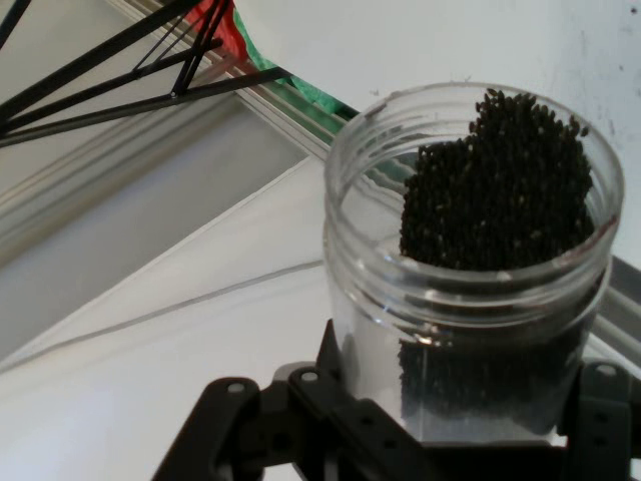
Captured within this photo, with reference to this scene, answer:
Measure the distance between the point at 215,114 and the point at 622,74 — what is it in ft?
3.08

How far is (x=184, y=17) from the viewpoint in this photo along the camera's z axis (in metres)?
1.23

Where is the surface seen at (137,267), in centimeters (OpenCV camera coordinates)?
(-28.2, 4.1, 93.5)

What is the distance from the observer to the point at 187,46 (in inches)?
48.93

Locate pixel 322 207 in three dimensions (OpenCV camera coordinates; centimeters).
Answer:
(0.2, -4.8, 89.8)

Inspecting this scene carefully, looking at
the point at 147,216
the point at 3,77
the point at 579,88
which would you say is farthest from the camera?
the point at 3,77

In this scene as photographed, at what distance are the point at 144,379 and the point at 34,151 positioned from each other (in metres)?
0.58

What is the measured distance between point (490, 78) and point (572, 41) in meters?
0.09

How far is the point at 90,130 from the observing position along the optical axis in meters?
1.14

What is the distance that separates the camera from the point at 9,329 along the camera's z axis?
90.9 centimetres

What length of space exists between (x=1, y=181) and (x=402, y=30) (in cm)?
87.5

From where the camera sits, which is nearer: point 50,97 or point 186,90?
point 186,90

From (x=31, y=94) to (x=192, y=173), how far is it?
0.29m

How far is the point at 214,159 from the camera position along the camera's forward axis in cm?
108.4

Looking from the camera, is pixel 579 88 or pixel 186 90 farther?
pixel 186 90

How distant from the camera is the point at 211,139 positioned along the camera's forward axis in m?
1.14

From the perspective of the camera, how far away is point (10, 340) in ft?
2.92

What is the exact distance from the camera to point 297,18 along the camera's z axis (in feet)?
2.12

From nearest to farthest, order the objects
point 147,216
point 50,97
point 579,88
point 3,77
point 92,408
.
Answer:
point 579,88
point 92,408
point 147,216
point 50,97
point 3,77

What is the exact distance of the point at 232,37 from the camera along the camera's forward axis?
1.10 m

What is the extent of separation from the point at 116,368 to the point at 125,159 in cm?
45.6

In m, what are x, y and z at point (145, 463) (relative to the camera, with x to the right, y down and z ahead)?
(-0.197, 0.251, 0.687)

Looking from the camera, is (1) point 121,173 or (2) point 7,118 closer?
(2) point 7,118
